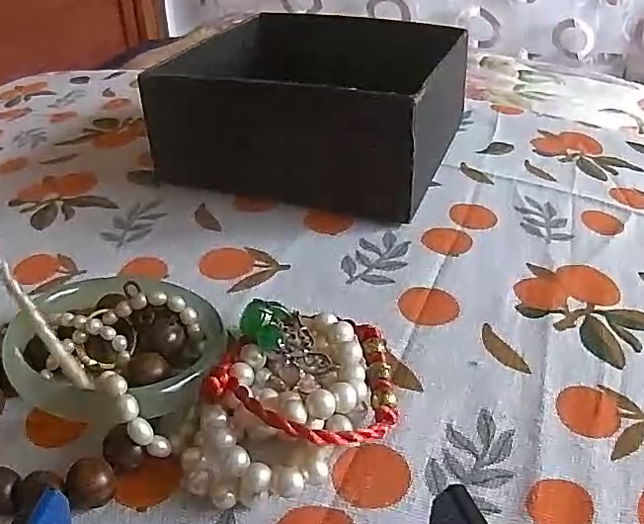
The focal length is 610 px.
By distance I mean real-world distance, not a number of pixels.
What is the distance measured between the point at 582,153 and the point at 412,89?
0.334 ft

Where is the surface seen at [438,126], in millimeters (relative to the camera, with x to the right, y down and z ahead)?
(53, -62, 269)

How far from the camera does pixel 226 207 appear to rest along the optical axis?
0.269 m

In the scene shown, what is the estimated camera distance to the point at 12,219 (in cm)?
27.0

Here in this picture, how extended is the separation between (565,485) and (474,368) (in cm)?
4.9

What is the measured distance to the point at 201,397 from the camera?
0.536 feet

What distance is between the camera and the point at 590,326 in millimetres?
202

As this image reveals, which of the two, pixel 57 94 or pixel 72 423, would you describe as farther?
pixel 57 94

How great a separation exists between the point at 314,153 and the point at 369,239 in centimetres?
4.2

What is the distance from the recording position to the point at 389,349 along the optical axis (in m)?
0.194

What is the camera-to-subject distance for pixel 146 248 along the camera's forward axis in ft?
0.803

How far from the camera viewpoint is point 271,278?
22.6 cm

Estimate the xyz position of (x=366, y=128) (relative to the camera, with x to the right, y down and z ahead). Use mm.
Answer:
(18, -52, 232)

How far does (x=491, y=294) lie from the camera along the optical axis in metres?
0.217

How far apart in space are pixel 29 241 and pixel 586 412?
0.774 ft

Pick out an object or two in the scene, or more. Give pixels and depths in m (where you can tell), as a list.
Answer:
- pearl strand (37, 307)
- green pendant (264, 322): 0.181 m
- open black box (303, 110): 0.238 m
- red cord bracelet (313, 433)
- pale green jade bangle (116, 357)

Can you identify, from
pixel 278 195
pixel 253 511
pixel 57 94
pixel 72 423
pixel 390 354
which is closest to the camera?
pixel 253 511

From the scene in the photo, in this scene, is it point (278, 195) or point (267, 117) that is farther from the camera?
point (278, 195)
